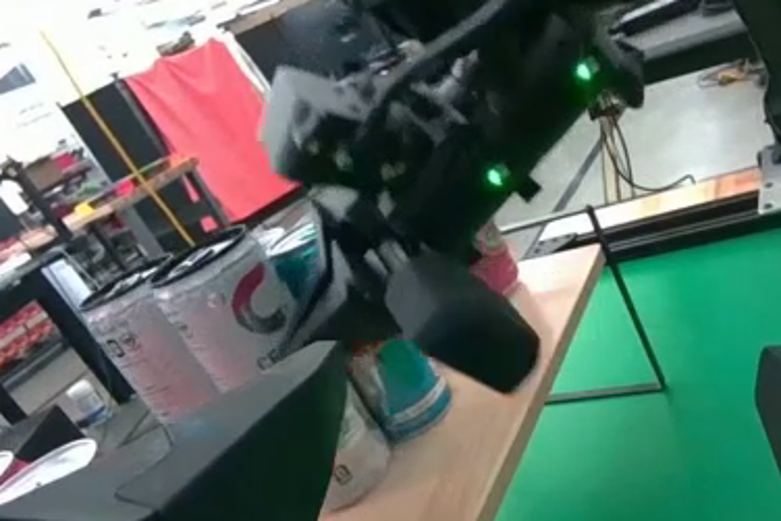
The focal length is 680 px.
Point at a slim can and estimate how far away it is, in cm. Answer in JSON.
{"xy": [364, 447], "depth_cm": 37.2}
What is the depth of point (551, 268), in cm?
52.1
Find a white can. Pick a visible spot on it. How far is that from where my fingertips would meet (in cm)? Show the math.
Where the fingertips would meet: at (554, 373), depth ≈ 11.0 cm
White can: at (221, 293), depth ≈ 31.9 cm
Ahead = object depth - fingertip depth = 31.9 - 11.0 = 20.9 cm
Right of the fingertips ≈ -13.9 cm
Down from the fingertips ≈ -0.1 cm
Straight-line distance = √(ahead² + right² + down²) = √(20.9² + (-13.9)² + (-0.1)²) = 25.1 cm
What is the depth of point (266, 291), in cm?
33.2
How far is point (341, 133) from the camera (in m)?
0.250
